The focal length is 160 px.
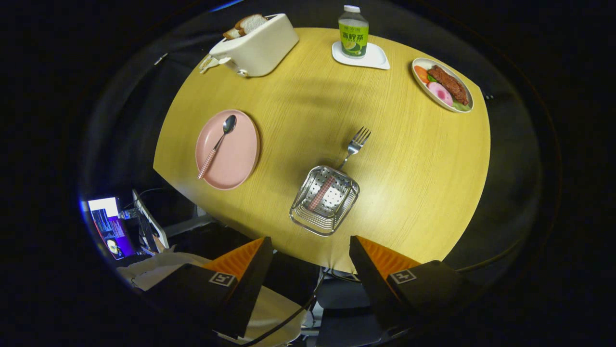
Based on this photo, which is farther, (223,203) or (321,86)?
(223,203)

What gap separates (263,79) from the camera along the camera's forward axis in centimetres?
31.8

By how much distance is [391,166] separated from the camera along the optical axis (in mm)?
274

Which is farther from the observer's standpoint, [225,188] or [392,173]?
[225,188]

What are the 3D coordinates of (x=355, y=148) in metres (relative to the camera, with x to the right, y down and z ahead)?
(0.070, -0.057, 0.239)

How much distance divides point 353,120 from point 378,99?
83mm

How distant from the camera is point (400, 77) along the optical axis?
247 mm

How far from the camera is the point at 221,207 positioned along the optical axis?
1.203 ft

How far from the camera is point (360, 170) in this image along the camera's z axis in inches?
11.35

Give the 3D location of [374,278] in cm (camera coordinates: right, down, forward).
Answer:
(4.1, 7.4, 7.8)

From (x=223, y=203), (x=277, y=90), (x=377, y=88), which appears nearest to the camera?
(x=377, y=88)

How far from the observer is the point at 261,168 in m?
0.330

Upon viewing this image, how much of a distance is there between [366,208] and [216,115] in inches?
16.86

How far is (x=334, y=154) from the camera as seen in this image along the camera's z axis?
29.8cm

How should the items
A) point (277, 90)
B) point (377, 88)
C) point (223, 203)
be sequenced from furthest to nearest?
point (223, 203)
point (277, 90)
point (377, 88)

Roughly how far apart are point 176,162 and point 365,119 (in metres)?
0.589

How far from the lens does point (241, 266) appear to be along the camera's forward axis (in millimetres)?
88

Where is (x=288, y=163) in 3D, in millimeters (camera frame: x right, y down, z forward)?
(-48, -38, 318)

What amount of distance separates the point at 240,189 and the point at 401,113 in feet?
1.329

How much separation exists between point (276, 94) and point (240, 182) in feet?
0.808

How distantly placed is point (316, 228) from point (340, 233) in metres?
0.052

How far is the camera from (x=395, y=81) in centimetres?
25.2

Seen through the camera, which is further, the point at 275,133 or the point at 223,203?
the point at 223,203
